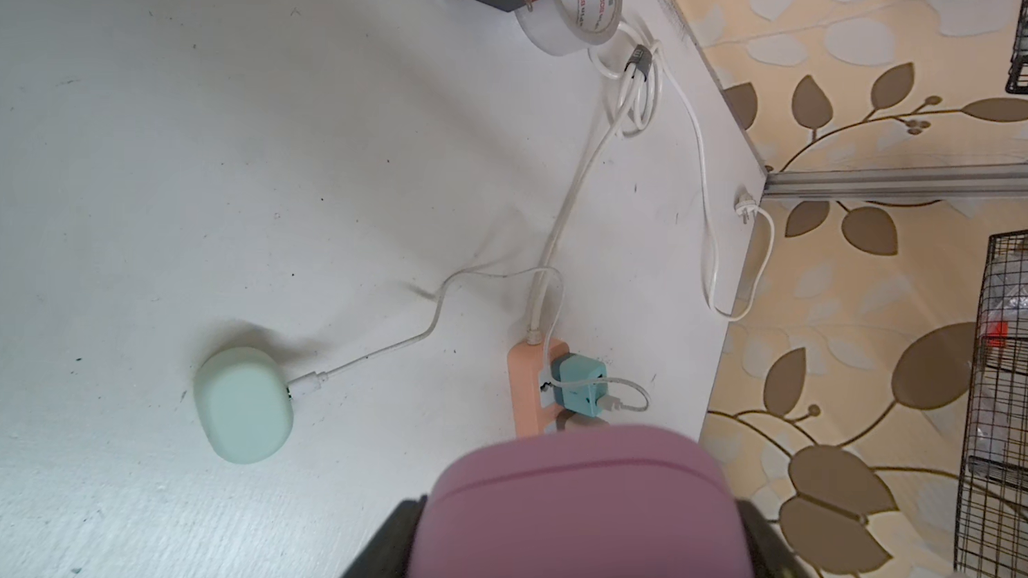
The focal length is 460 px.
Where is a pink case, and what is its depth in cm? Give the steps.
Location: (580, 567)
Edges: (411, 552), (747, 552)
Span in the image = 747 − 411 = 336 px
Physical span ≈ 5.2 cm
Distance from the camera = focal length × physical span / span in the image = 460 × 5.2 / 336 = 7.1 cm
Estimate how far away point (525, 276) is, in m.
0.42
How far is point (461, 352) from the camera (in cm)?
37.5
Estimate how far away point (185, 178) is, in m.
0.24
